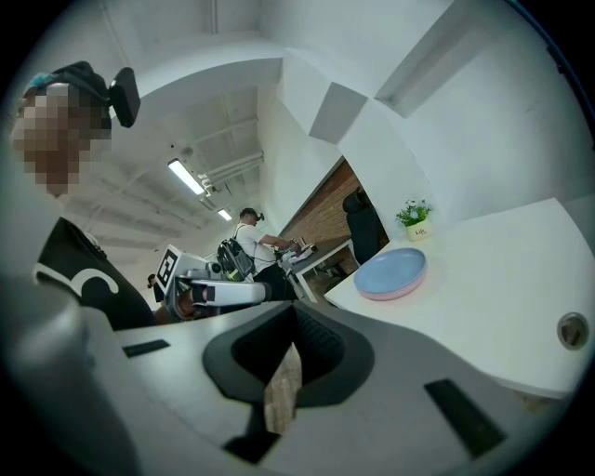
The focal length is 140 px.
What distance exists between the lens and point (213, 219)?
4.820 m

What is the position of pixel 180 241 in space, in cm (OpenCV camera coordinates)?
(-417.6, 25.9, 426.4)

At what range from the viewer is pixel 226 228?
4912mm

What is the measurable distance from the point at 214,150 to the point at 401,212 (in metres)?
2.861

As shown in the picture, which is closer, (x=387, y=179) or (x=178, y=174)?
(x=387, y=179)

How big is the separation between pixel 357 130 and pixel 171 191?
380.3 centimetres

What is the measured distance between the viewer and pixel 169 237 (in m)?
4.068

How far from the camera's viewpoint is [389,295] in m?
0.328

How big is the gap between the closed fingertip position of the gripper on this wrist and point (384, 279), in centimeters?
46.3

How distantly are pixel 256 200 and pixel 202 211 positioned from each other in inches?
73.88

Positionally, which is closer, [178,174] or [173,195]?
[178,174]

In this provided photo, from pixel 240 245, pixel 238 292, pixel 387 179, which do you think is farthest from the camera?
pixel 240 245

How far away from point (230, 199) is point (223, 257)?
3066mm

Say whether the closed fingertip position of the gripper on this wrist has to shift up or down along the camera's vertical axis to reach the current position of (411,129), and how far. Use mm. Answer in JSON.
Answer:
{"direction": "up", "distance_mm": 540}

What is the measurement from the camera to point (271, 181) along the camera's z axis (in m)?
2.836

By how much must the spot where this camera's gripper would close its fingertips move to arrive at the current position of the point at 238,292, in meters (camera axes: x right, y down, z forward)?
(-0.060, 0.015, 0.045)

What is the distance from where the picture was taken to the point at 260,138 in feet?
7.161

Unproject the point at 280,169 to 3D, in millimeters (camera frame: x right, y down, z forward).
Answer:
(-252, -1035, 2132)

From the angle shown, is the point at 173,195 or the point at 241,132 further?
the point at 173,195

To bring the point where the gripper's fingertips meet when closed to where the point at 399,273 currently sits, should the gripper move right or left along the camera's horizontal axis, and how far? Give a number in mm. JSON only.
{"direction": "right", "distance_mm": 355}

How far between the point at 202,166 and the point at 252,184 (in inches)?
65.04

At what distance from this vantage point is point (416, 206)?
0.507 m

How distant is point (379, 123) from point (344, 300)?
0.841 metres

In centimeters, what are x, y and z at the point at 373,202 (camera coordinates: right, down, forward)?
(51.9, -21.5, 86.3)

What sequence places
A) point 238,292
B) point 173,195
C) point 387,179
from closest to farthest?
point 238,292
point 387,179
point 173,195

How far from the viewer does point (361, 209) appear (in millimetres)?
1047

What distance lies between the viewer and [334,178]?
4.484ft
